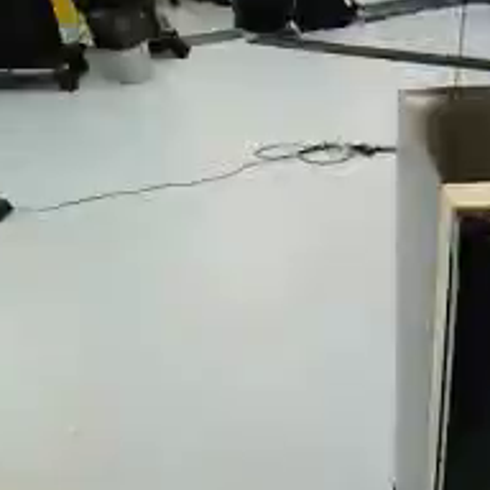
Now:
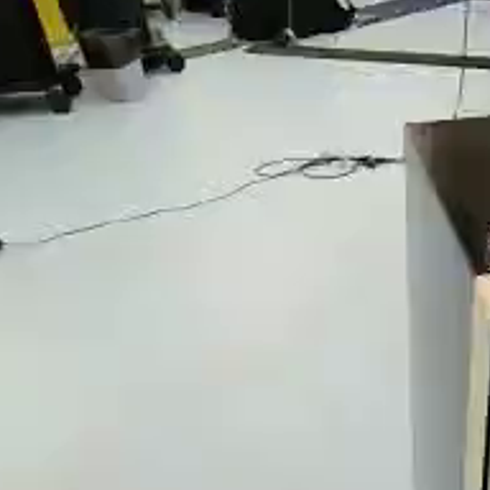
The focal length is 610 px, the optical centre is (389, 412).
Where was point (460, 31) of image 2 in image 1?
[458, 32]
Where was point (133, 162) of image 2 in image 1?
[138, 139]
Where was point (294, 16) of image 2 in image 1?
[298, 10]
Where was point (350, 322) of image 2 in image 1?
[342, 292]
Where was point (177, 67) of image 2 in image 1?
[182, 53]
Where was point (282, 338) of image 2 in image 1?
[278, 303]
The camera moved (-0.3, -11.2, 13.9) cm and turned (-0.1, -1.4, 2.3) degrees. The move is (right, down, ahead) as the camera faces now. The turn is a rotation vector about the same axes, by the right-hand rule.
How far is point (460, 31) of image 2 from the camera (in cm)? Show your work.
Same point in image 1: (458, 32)
Lens distortion: small
With the camera's turn undone = (458, 32) rotated by (0.1, 1.4, -2.3) degrees = (458, 27)
Parallax in y = 27 − 31 = -4 px, too small to triangulate
Depth ≈ 485.9 cm
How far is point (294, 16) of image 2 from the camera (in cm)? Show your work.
Same point in image 1: (298, 10)
Lens distortion: small
With the camera's turn undone = (298, 10) rotated by (0.1, 1.4, -2.3) degrees = (297, 14)
Parallax in x = 297 − 294 = 3 px, too small to triangulate
Depth ≈ 473.2 cm
